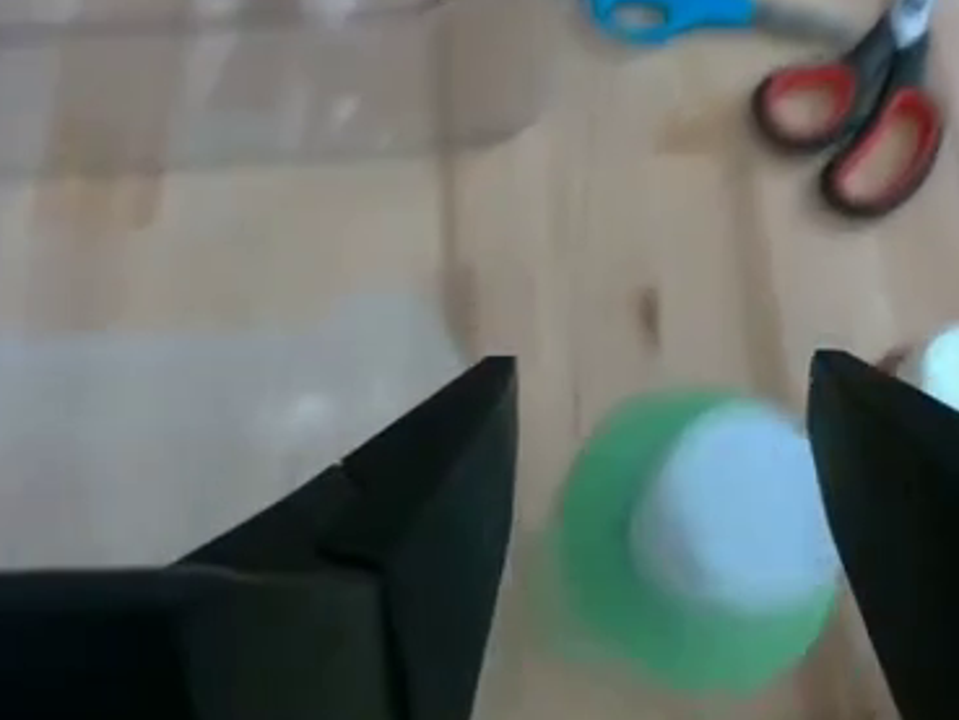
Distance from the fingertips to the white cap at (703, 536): 0.04 m.
